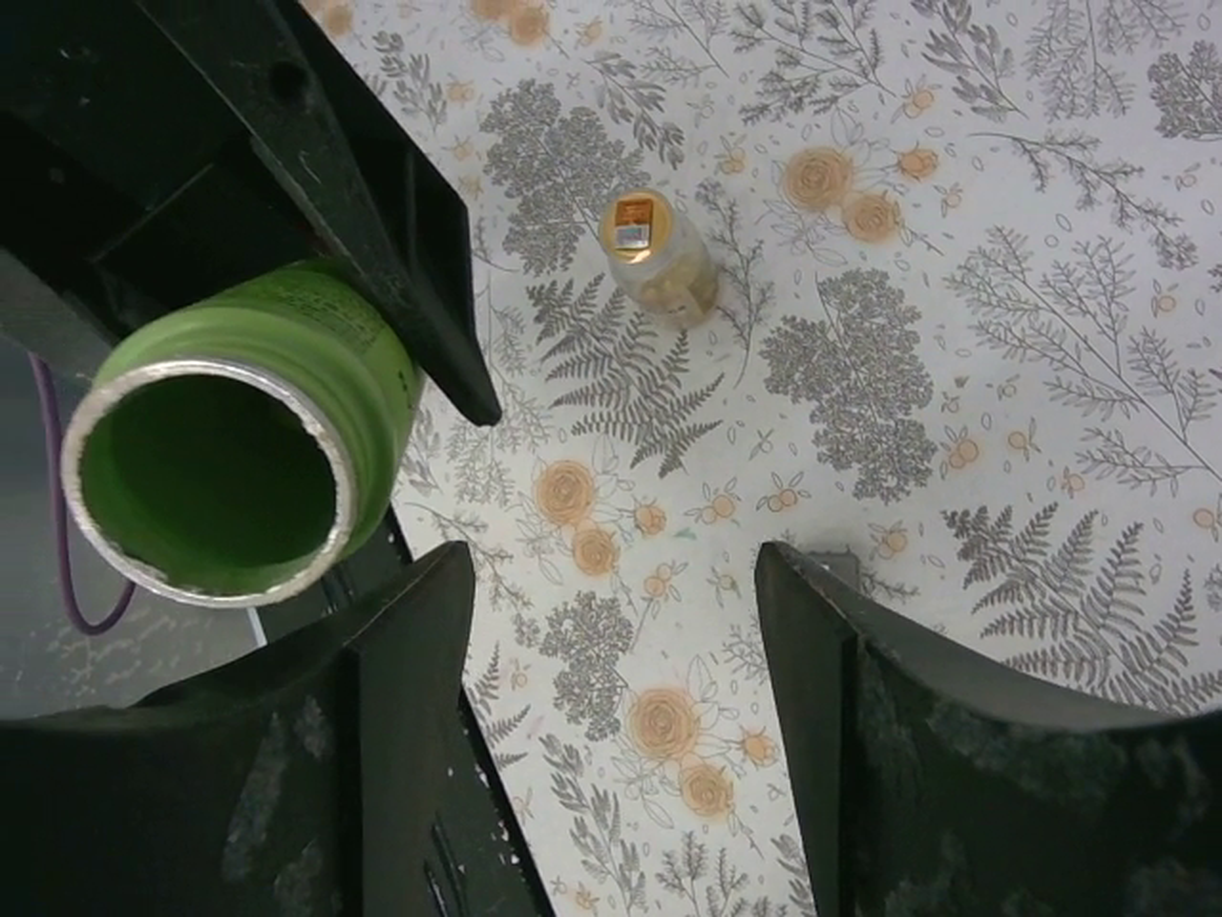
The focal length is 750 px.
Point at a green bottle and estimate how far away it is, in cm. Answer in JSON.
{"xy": [235, 440], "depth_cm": 14.4}
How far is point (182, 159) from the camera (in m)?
0.18
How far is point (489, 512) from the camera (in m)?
0.48
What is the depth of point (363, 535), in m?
0.13
